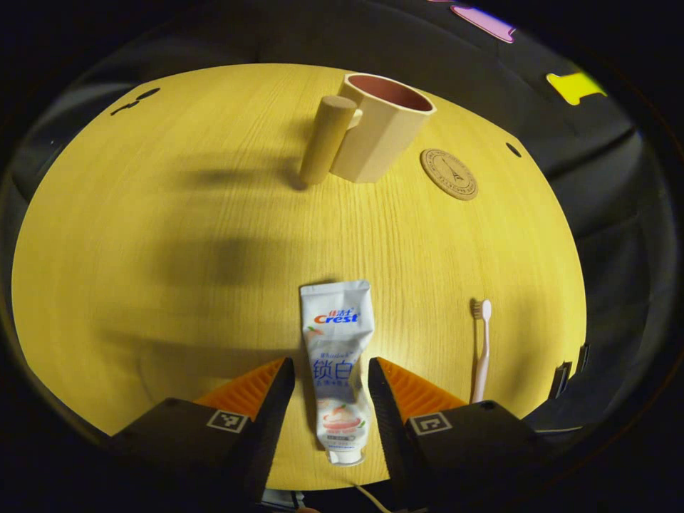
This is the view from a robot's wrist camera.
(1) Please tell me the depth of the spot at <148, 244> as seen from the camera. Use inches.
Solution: ~5.0 in
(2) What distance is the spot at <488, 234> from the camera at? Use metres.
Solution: ~0.233 m
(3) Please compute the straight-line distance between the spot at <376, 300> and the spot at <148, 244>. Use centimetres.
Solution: ~18.3 cm
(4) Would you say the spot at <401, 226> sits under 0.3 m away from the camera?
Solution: yes
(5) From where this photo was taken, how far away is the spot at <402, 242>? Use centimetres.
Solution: ~19.0 cm
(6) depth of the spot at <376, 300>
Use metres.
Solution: ~0.164 m
